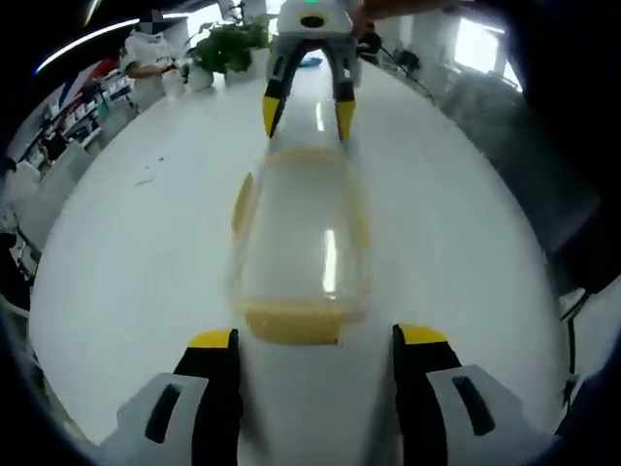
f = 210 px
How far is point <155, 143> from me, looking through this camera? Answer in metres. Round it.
0.32 metres
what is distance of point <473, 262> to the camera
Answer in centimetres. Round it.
15 centimetres
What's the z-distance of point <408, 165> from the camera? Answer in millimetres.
233 millimetres
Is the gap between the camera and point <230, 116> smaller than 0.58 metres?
Yes
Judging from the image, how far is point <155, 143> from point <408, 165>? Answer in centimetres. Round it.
50 centimetres
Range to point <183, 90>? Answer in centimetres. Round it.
57 centimetres
